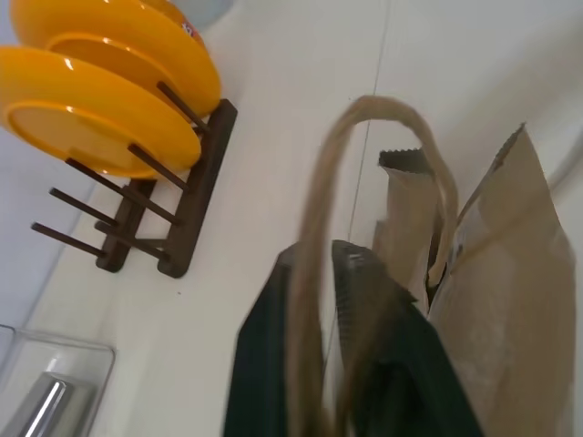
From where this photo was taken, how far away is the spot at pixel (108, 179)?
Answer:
40.4 cm
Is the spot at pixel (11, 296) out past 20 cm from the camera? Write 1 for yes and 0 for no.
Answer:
1
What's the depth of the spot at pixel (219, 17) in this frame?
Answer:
53.4 cm
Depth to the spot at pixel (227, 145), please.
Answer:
40.3 cm
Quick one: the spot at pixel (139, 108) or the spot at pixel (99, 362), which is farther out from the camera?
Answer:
The spot at pixel (99, 362)
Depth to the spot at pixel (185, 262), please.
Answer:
34.5 cm
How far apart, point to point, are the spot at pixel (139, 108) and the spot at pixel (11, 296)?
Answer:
33.2 cm
